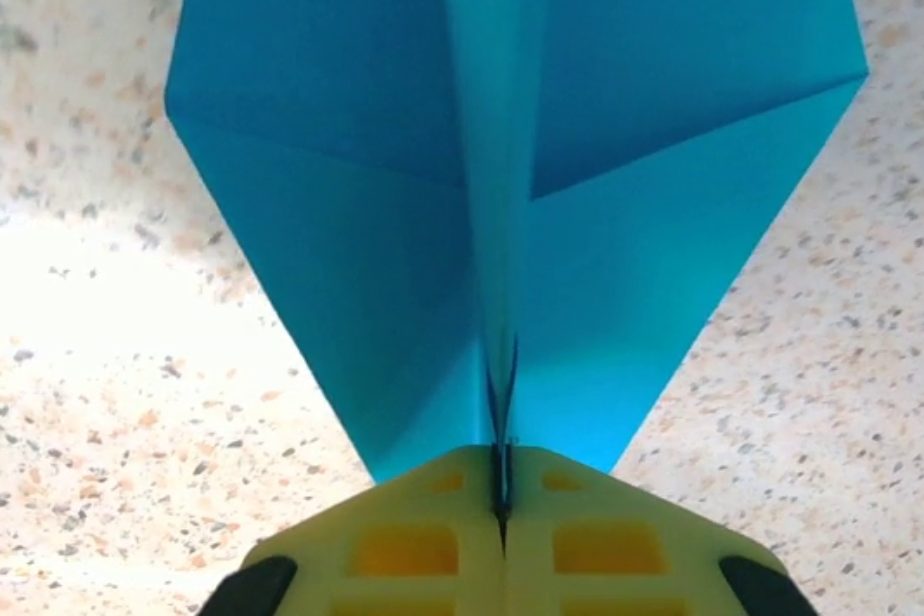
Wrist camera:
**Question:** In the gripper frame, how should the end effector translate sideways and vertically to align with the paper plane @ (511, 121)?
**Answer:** 0.001 m right / 0.039 m up

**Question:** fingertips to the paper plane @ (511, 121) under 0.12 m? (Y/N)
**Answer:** Y

